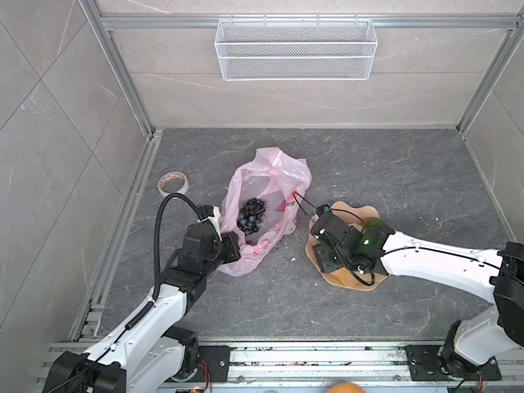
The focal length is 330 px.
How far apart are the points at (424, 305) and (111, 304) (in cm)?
79.5
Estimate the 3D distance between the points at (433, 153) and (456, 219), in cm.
25.8
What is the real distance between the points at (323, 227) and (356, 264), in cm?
9.2
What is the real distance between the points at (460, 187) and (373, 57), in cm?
52.1
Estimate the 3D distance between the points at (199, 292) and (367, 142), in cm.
78.0
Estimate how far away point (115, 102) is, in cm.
106.3
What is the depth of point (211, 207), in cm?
79.9
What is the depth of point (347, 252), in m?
0.634
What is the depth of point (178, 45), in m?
1.014
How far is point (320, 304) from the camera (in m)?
0.837
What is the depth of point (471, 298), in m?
0.849
